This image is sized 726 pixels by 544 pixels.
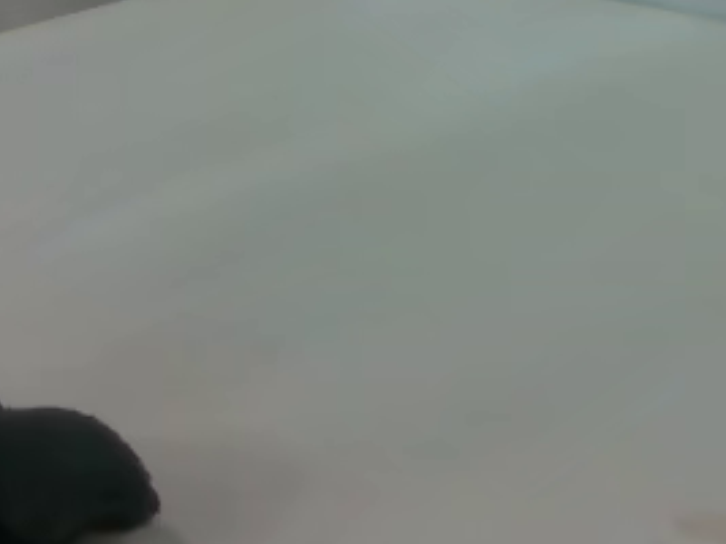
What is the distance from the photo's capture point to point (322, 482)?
0.376 metres

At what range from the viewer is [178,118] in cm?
64.2

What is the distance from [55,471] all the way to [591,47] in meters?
0.367

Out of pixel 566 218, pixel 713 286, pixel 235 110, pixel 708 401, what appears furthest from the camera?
pixel 235 110

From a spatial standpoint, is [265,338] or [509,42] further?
[509,42]

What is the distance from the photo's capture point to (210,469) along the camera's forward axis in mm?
389

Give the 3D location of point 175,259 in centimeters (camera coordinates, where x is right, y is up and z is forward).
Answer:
(-5.7, 0.4, 51.1)

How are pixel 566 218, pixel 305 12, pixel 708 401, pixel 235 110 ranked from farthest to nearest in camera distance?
pixel 305 12 > pixel 235 110 > pixel 566 218 > pixel 708 401

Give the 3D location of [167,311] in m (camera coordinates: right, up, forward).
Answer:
(-0.055, -0.011, 0.475)

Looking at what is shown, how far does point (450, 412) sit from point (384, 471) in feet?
0.093

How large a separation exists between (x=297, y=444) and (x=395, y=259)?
0.105 meters

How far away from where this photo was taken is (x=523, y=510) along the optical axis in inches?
13.84

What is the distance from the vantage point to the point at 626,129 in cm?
55.6

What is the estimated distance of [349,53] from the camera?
692mm

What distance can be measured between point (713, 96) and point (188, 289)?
0.677 feet

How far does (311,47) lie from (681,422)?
1.217 ft

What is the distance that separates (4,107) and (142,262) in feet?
0.656

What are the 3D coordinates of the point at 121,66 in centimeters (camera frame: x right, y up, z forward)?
(-10.4, 8.9, 71.7)

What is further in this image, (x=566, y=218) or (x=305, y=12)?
(x=305, y=12)

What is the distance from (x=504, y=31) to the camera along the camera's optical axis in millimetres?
687

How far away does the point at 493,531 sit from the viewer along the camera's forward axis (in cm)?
34.6

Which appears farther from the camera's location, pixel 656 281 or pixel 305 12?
pixel 305 12

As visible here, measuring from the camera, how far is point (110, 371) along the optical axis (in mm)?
445
